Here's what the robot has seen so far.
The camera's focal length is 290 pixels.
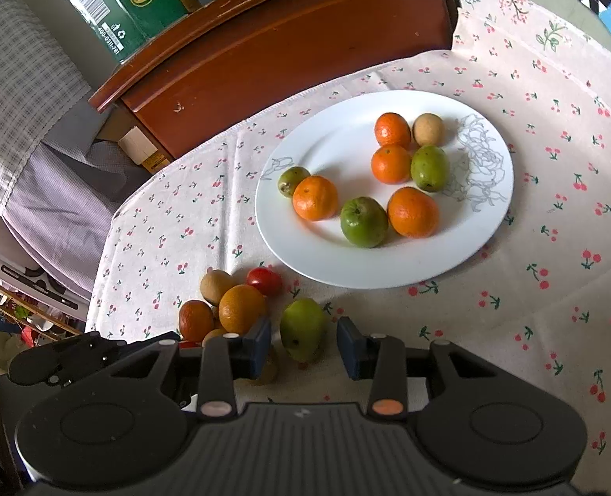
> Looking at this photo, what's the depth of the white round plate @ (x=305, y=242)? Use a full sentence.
The white round plate @ (x=305, y=242) appears at a camera distance of 7.9in.
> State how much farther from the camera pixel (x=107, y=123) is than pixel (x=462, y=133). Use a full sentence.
From the viewpoint, pixel (x=107, y=123) is farther than pixel (x=462, y=133) by approximately 11.6in.
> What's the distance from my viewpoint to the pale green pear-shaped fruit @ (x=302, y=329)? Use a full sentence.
Seen from the camera, the pale green pear-shaped fruit @ (x=302, y=329) lies at a depth of 5.4in.
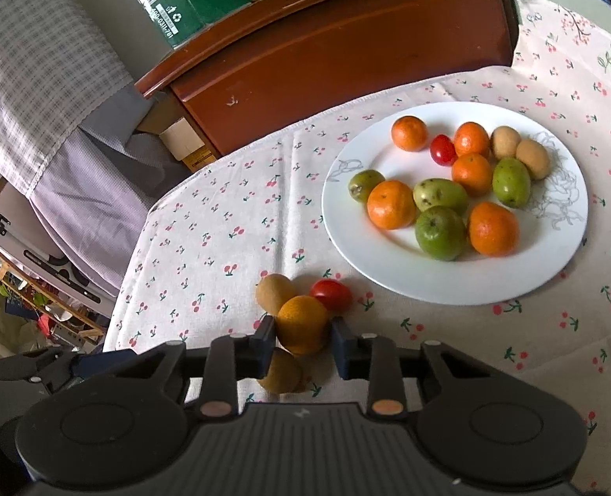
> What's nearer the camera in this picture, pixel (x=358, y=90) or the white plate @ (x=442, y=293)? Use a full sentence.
Pixel (x=358, y=90) and the white plate @ (x=442, y=293) differ in depth, and the closer of them is the white plate @ (x=442, y=293).
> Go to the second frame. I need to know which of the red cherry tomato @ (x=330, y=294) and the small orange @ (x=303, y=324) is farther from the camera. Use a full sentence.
When the red cherry tomato @ (x=330, y=294) and the small orange @ (x=303, y=324) are compared by camera distance, the farther is the red cherry tomato.
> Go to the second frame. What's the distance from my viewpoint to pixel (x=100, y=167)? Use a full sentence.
Pixel (x=100, y=167) is at a depth of 16.9in.
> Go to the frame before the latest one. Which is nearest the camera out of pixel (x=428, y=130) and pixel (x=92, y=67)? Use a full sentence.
In the comparison between pixel (x=428, y=130) and pixel (x=92, y=67), the closer to the camera is pixel (x=428, y=130).
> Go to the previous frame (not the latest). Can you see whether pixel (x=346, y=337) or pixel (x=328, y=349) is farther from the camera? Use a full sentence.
Of the two, pixel (x=346, y=337) and pixel (x=328, y=349), the farther is pixel (x=328, y=349).
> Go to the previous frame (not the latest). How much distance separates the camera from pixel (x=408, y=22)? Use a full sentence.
The photo places pixel (x=408, y=22) at a depth of 10.0in.
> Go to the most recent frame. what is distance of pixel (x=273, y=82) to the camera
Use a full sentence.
The camera is separated from pixel (x=273, y=82) by 11.9in.
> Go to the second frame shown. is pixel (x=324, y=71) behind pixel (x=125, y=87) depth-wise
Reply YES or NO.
NO
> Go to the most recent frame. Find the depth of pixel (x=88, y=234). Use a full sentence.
The photo places pixel (x=88, y=234) at a depth of 19.6in.
